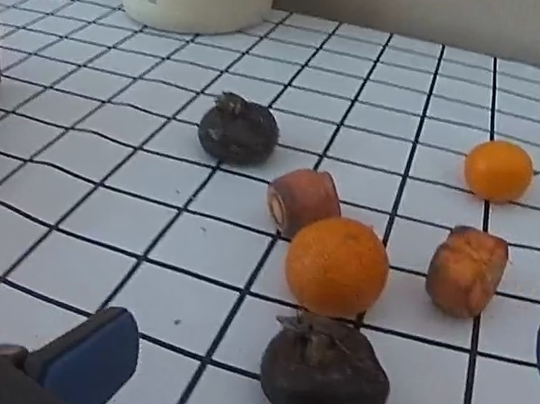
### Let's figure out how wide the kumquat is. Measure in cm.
3.9 cm

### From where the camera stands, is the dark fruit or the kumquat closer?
the dark fruit

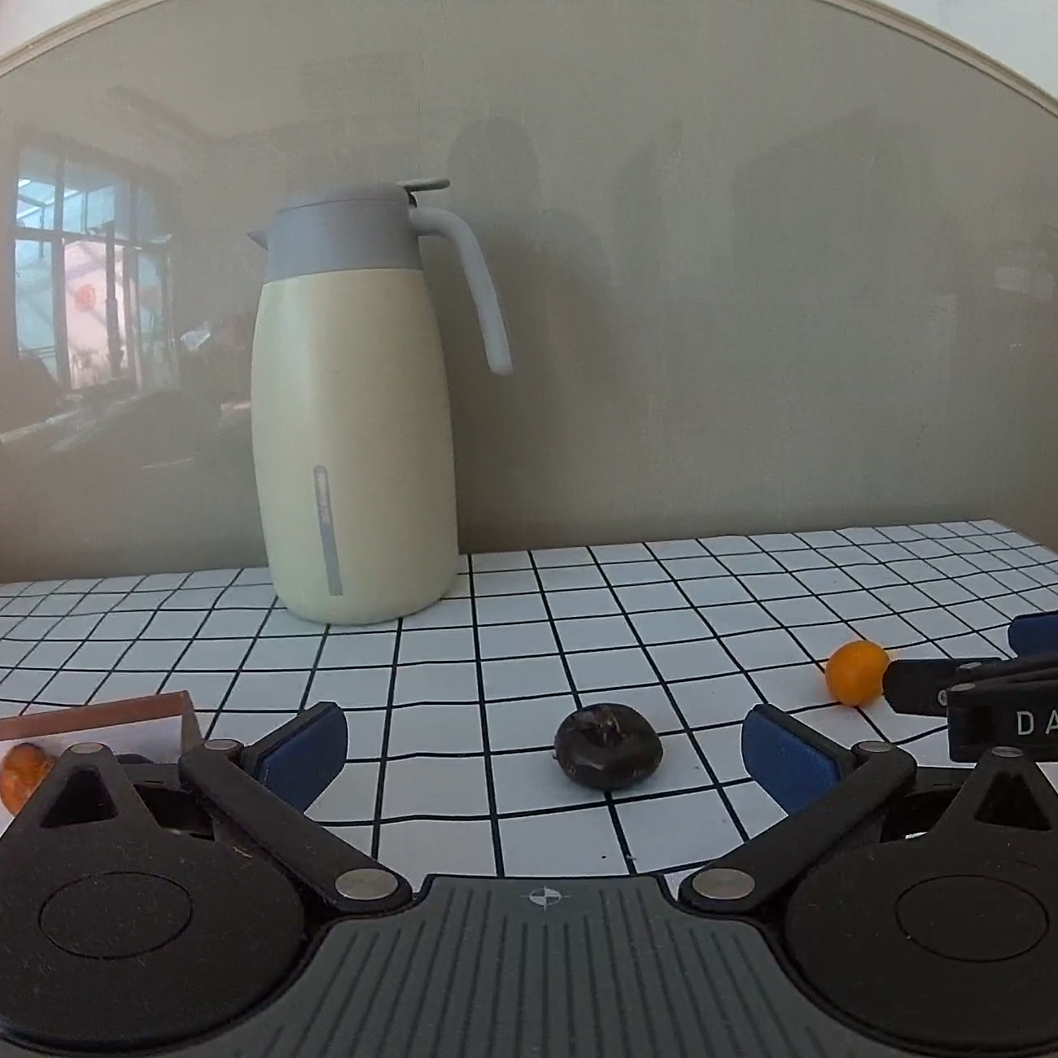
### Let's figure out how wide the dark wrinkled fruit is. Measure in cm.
4.1 cm

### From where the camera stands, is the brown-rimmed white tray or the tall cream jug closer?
the brown-rimmed white tray

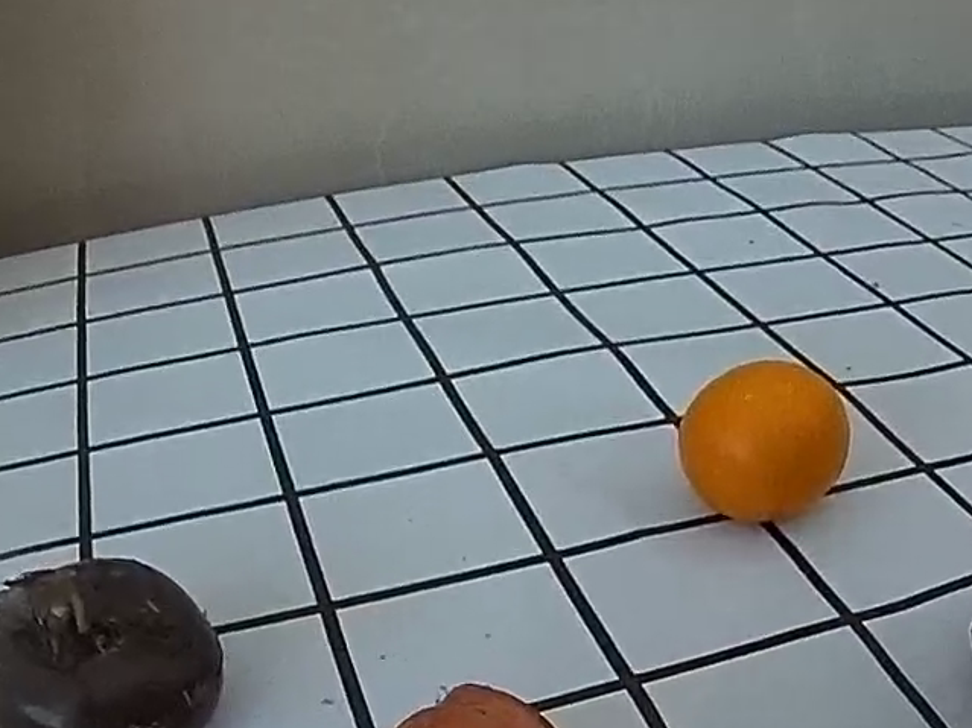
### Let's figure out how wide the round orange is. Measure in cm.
3.7 cm

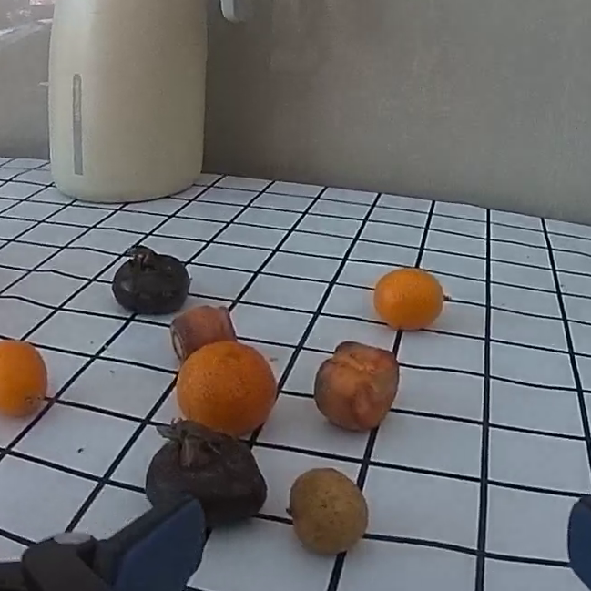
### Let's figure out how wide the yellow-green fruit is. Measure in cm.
2.6 cm

